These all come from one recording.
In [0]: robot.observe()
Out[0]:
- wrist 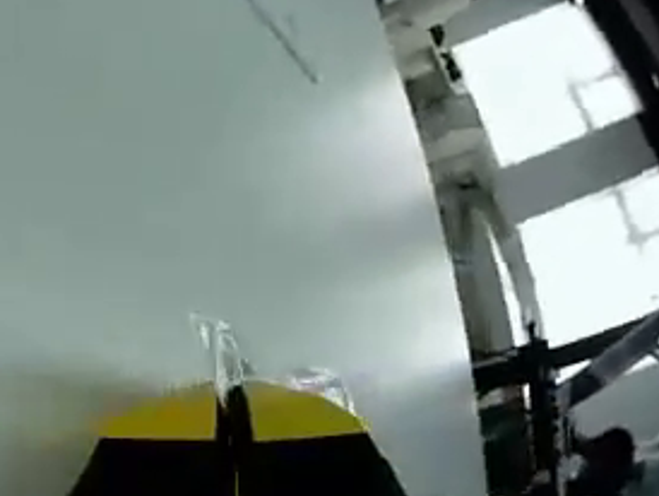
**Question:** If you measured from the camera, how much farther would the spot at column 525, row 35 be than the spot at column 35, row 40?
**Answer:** 493 centimetres

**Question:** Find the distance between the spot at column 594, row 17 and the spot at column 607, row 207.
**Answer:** 217 centimetres

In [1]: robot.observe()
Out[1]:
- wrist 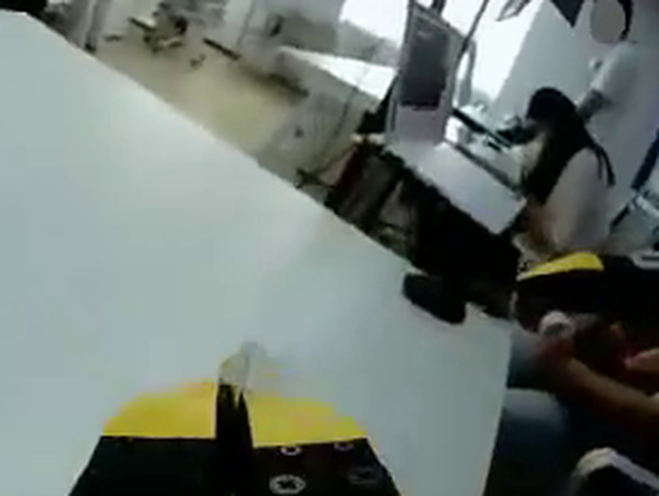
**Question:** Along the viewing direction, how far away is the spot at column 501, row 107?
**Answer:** 418 centimetres

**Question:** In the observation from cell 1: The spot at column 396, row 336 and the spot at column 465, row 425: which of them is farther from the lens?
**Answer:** The spot at column 396, row 336

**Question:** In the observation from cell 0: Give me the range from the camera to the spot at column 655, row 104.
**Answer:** 420 centimetres

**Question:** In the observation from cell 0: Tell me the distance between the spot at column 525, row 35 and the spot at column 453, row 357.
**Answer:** 548 centimetres

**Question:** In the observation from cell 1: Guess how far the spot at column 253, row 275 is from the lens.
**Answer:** 54 centimetres

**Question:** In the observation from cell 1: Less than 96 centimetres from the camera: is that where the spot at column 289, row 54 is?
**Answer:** No

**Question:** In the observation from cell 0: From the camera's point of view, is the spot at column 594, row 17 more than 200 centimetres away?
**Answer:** Yes

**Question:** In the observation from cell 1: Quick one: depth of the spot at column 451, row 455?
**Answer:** 45 centimetres

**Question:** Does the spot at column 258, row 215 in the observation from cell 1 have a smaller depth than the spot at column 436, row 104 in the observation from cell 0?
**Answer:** Yes

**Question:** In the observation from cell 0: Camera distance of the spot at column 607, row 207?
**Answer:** 437 centimetres

